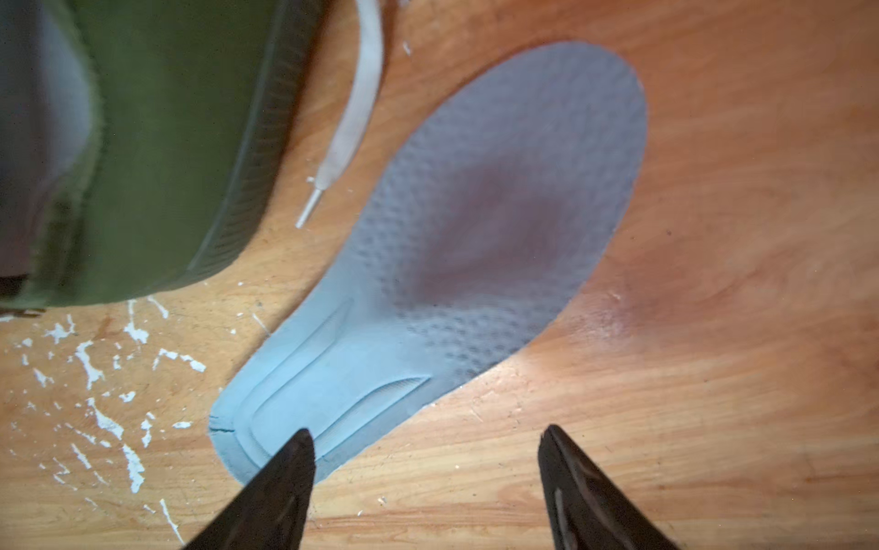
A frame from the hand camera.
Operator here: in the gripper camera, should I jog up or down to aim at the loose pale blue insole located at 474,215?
up

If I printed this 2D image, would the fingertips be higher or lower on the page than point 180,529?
higher

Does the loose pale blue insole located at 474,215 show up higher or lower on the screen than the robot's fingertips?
higher

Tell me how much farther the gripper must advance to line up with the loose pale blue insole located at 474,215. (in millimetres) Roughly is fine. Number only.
54

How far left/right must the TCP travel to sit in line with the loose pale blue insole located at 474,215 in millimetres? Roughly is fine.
16 to the right

